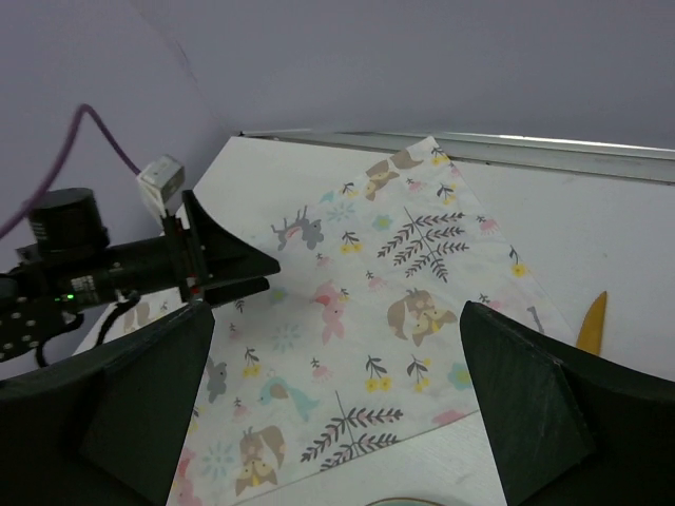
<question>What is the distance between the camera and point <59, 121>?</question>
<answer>Point <59, 121> sits about 0.624 meters away.</answer>
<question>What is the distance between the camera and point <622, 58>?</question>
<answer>Point <622, 58> sits about 0.356 meters away.</answer>
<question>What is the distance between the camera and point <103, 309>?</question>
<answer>Point <103, 309> sits about 0.683 meters away.</answer>
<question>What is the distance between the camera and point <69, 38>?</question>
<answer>Point <69, 38> sits about 0.608 meters away.</answer>
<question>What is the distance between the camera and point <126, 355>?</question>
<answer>Point <126, 355> sits about 0.092 meters away.</answer>
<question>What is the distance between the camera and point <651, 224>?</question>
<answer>Point <651, 224> sits about 0.385 meters away.</answer>
